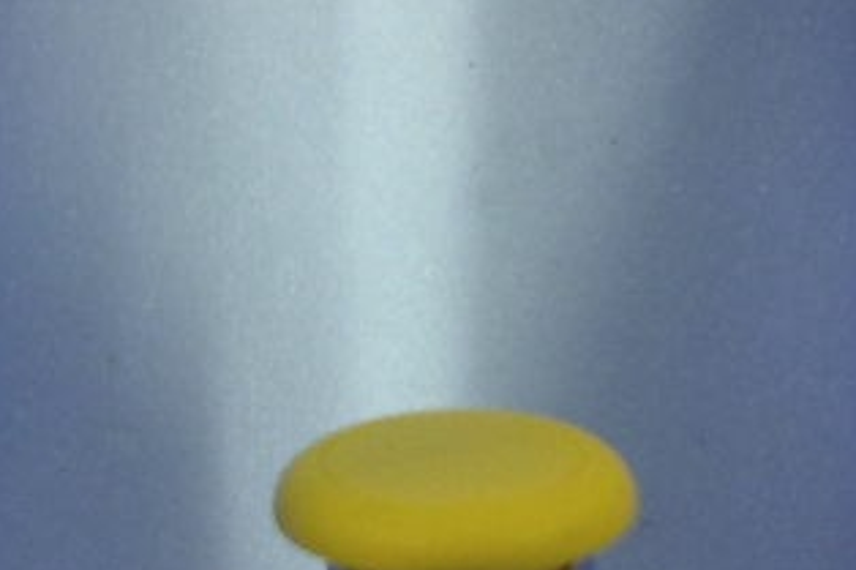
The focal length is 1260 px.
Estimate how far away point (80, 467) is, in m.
0.213
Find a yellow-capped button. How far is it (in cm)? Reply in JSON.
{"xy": [451, 508], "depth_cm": 13.6}
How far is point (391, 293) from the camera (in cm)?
22.0
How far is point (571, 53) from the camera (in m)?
0.226
